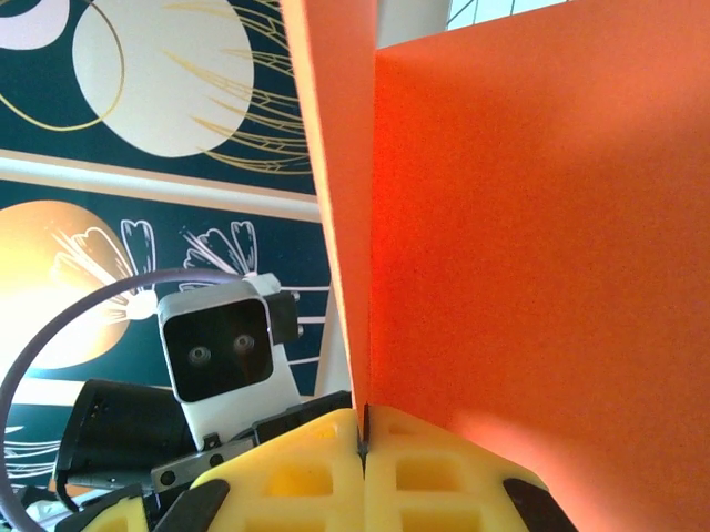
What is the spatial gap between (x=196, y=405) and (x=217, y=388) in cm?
1.4

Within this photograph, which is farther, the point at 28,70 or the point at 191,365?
the point at 28,70

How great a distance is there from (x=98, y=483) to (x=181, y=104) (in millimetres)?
571

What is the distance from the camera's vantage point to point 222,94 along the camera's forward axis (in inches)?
25.91

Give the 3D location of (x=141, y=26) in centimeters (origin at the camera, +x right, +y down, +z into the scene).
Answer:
(-30.7, -35.3, 62.5)

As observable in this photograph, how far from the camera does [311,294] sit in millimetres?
732

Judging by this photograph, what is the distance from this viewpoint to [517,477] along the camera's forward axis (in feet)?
0.207

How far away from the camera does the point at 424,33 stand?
2.207ft

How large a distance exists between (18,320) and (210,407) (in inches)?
24.60

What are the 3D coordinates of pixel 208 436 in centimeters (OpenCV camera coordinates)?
(-6.7, 7.5, 19.8)

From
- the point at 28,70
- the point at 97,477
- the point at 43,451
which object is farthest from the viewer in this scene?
the point at 43,451

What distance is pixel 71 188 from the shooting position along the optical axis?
0.639 metres

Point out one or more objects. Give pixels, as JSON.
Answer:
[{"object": "paper plane", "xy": [521, 254]}]

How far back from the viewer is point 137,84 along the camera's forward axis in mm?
635

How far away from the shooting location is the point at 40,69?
1.981ft

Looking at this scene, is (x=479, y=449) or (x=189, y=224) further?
(x=189, y=224)

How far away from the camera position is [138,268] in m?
0.677

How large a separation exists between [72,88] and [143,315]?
339mm
